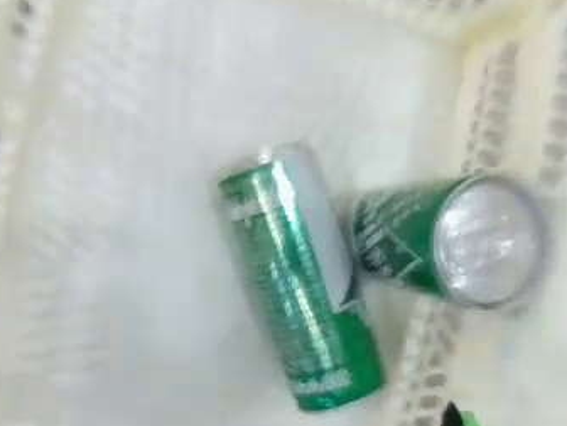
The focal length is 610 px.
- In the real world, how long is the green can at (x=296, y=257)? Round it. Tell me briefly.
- It measures roughly 0.13 metres.
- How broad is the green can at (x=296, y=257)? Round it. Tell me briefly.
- My estimate is 0.05 metres.
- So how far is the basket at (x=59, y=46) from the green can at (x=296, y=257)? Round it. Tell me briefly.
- Straight line: 0.17 metres.
